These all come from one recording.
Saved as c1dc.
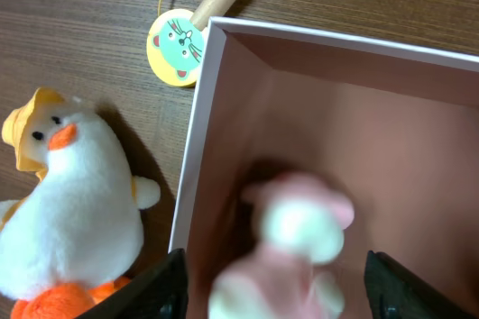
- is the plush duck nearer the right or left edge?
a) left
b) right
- a
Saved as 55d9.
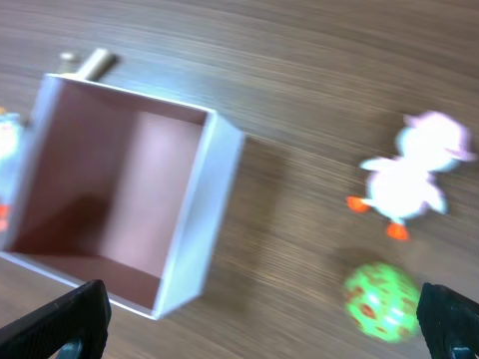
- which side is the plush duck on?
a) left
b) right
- b
